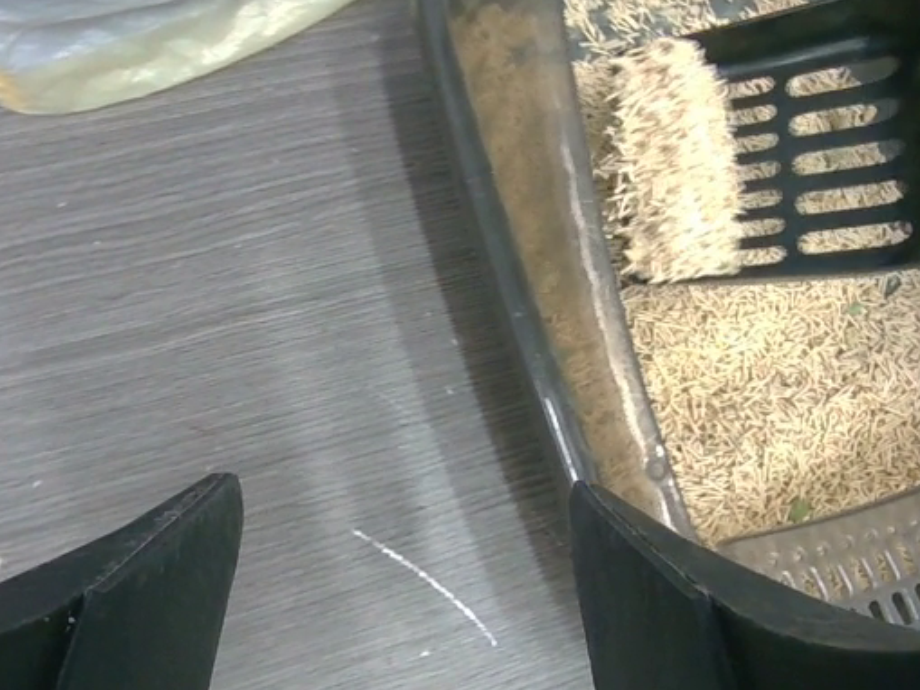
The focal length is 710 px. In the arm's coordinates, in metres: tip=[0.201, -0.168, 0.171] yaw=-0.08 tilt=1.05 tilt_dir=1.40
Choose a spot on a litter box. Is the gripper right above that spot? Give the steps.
Litter box: pixel (904, 560)
Spot straight below the gripper: (343, 509)
Error right in the image ≈ 0.201 m
Error up in the image ≈ -0.018 m
Image right, in the arm's axes = (cos(yaw), sin(yaw)) = (cos(-0.08), sin(-0.08)) = (0.997, -0.080)
Image up, in the arm's axes = (-sin(yaw), cos(yaw)) = (0.080, 0.997)
Move = error right × image right + error up × image up = 0.201 × (0.997, -0.080) + (-0.018) × (0.080, 0.997) = (0.199, -0.034) m
Goal = tip + move = (0.201, -0.168) + (0.199, -0.034) = (0.400, -0.202) m
Length of the move = √(0.199² + (-0.034)²) = 0.202 m
Lined up (within 0.02 m)? 0.202 ≥ 0.02, so no
